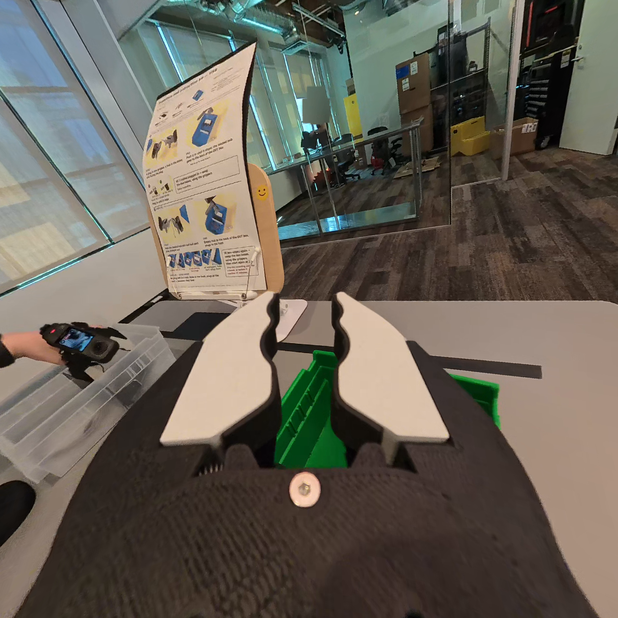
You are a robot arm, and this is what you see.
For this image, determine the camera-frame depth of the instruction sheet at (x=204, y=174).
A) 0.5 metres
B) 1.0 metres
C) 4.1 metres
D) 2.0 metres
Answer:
A
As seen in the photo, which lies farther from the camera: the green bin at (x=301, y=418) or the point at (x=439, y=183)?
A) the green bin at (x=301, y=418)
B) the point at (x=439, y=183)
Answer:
B
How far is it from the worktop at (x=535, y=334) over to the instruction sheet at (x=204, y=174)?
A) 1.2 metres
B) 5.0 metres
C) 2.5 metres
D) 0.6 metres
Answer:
D
